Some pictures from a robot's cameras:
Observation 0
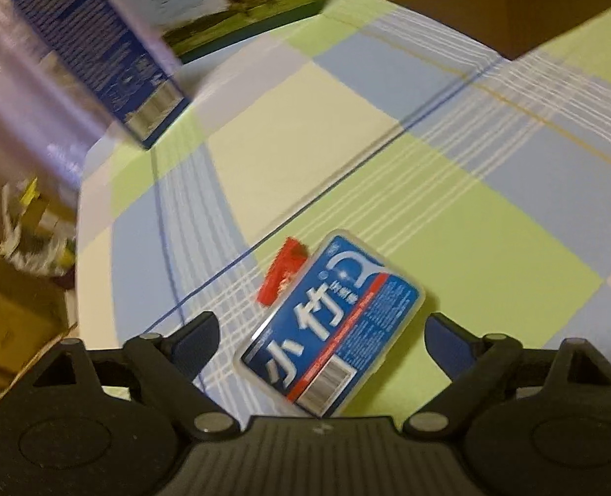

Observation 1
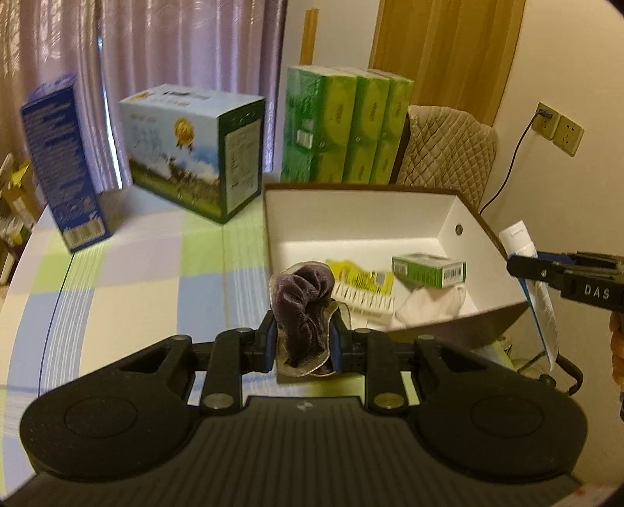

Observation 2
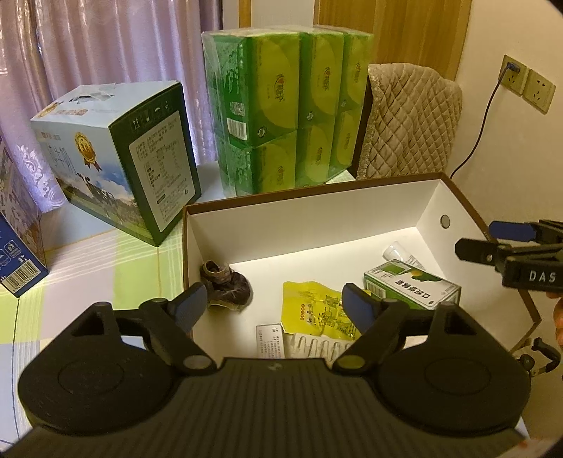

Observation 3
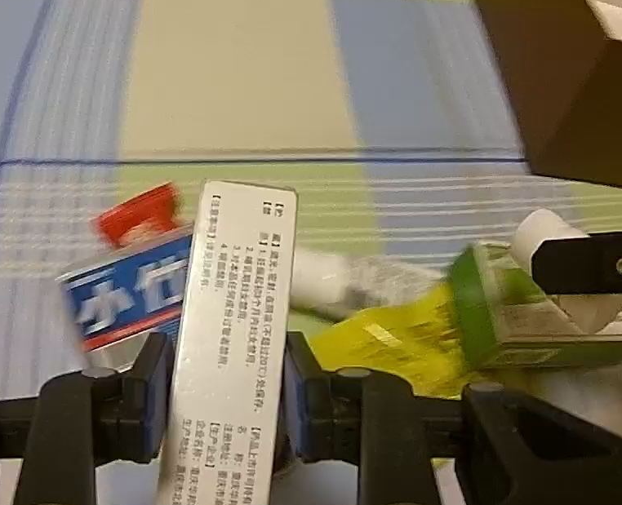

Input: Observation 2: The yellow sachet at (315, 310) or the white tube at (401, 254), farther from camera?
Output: The white tube.
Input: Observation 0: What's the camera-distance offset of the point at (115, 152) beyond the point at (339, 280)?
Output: 32.5 cm.
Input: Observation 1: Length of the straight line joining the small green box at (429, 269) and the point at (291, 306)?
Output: 28.9 cm.
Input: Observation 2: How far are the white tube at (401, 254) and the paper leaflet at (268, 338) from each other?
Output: 22.6 cm.
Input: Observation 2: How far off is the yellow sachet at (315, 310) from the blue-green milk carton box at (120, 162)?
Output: 27.6 cm.
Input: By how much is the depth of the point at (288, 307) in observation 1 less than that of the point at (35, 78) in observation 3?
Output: 22.2 cm.
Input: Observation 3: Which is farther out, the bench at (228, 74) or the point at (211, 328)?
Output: The bench at (228, 74).
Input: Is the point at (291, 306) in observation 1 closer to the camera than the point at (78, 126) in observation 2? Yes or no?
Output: Yes.
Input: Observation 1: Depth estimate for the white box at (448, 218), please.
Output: 49.9 cm.
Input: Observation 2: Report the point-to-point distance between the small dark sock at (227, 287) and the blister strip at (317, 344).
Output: 11.9 cm.
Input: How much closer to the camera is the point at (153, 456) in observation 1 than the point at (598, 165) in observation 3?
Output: 34.3 cm.
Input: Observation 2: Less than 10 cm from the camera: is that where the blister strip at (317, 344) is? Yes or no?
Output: No.
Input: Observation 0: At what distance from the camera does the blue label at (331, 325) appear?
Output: 16.0 cm.
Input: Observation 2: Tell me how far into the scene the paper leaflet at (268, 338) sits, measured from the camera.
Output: 24.6 cm.
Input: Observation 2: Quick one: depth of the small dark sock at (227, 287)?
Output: 29.1 cm.
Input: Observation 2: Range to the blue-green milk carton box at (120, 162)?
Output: 24.7 cm.
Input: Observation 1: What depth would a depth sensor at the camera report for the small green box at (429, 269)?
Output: 36.8 cm.
